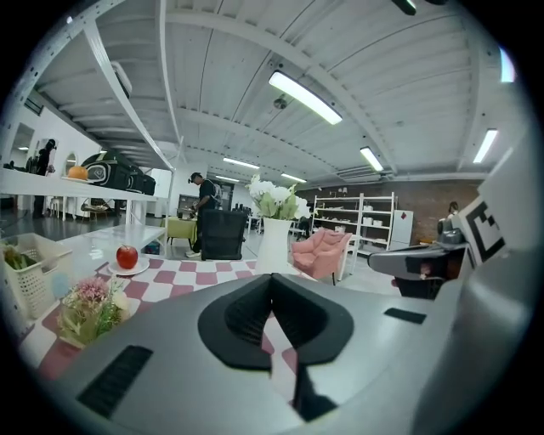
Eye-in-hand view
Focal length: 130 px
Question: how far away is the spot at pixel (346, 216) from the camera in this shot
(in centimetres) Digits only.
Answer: 427.7

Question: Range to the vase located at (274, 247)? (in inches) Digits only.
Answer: 12.6

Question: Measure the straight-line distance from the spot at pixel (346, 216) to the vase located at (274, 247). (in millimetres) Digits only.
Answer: 4842

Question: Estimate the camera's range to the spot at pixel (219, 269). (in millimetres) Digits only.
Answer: 469

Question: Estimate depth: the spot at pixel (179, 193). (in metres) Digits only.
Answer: 4.313

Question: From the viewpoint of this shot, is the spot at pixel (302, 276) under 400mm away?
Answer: No

